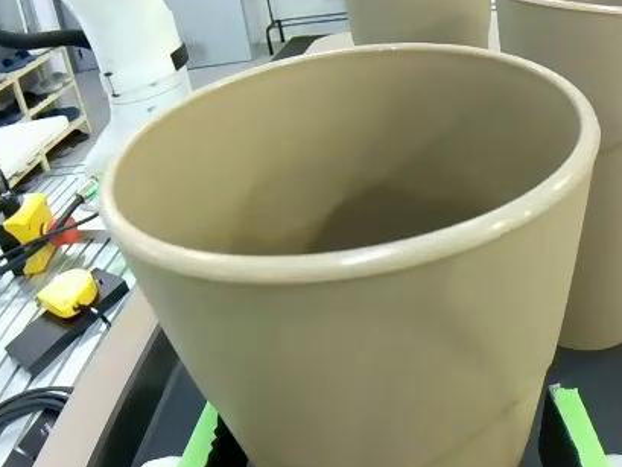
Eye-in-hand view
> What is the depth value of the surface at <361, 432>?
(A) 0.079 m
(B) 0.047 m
(A)
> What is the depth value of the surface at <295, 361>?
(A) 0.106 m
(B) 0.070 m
(B)
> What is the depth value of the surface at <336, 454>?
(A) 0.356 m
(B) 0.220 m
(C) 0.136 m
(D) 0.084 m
(D)
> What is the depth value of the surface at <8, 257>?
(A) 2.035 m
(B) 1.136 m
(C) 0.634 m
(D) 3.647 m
(C)
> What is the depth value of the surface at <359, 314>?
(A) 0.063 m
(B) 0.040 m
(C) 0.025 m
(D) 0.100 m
(A)
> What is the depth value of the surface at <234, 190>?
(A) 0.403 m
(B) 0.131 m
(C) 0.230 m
(B)
